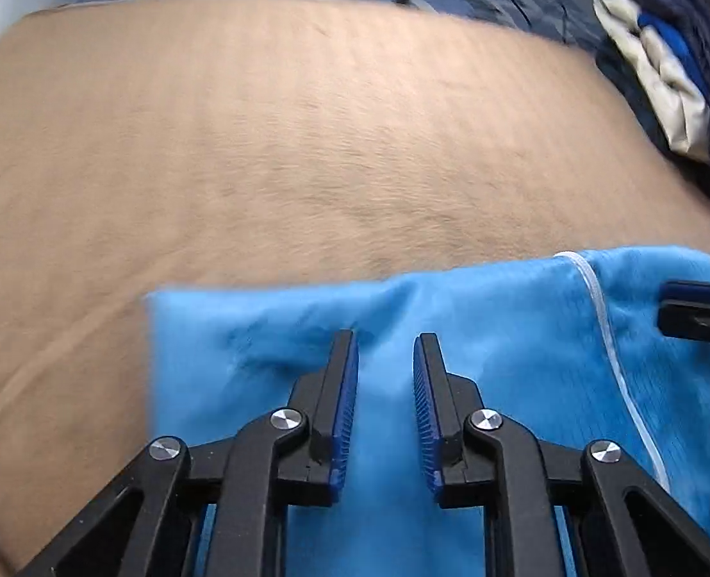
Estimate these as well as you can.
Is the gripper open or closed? The gripper is open, with a gap between its two fingers.
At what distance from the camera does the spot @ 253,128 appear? 21.3 cm.
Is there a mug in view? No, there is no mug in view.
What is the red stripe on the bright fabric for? The stripe is white, not red; its purpose isn't clear.
